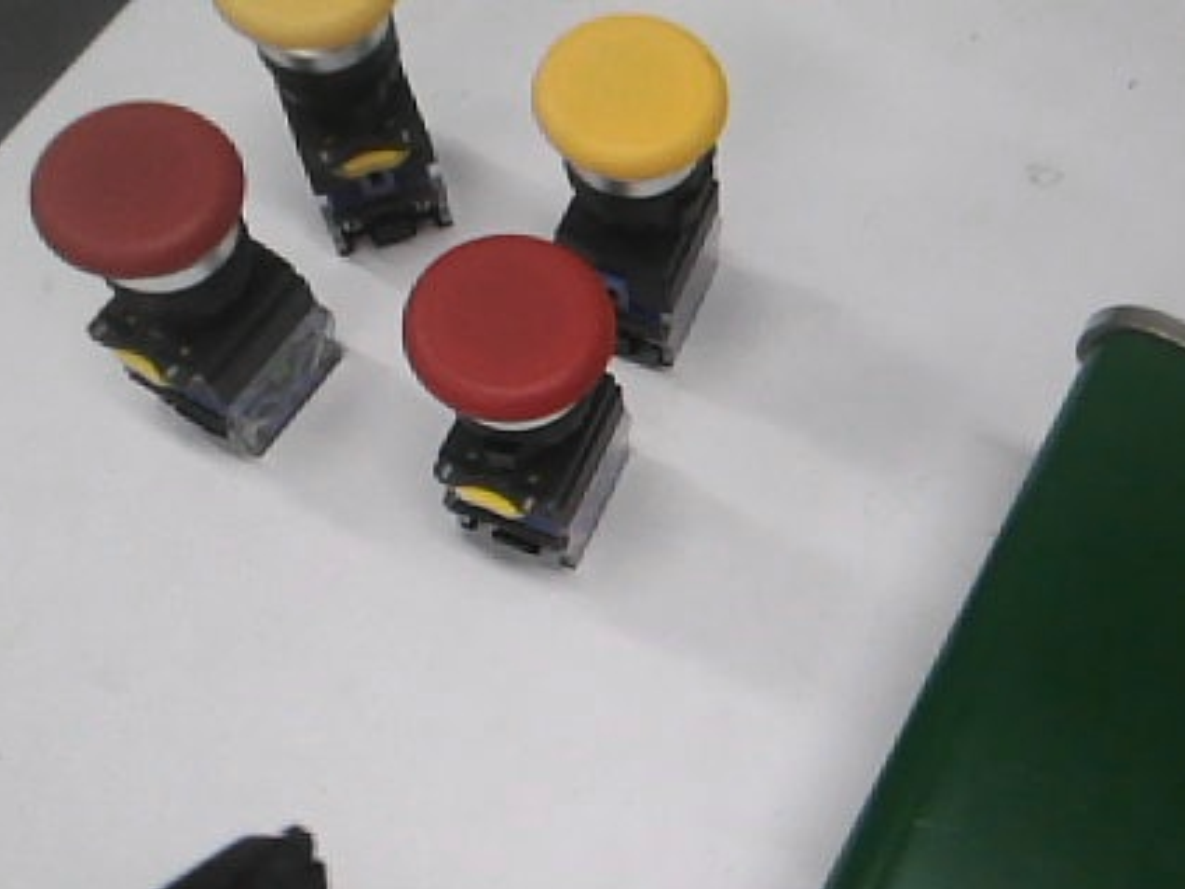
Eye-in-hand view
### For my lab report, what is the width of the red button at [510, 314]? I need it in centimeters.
Roughly 3.7 centimeters.

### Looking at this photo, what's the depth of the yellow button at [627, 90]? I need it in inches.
Roughly 10.5 inches.

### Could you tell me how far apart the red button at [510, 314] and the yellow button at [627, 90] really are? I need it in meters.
Roughly 0.054 meters.

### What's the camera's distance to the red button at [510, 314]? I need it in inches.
Roughly 9.8 inches.

